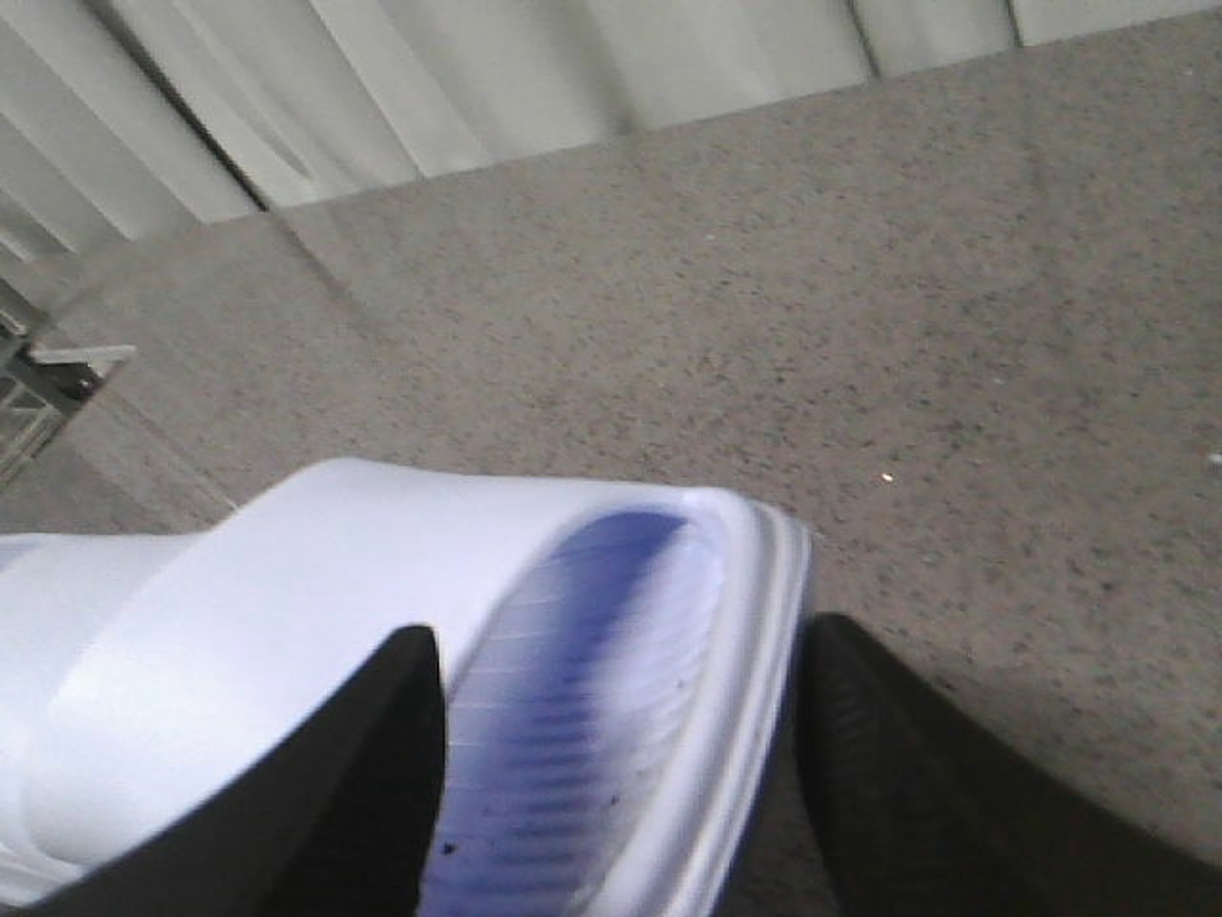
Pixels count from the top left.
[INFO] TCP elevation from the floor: 15.6 centimetres
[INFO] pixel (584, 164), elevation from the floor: 0.0 centimetres
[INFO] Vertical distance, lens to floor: 24.9 centimetres
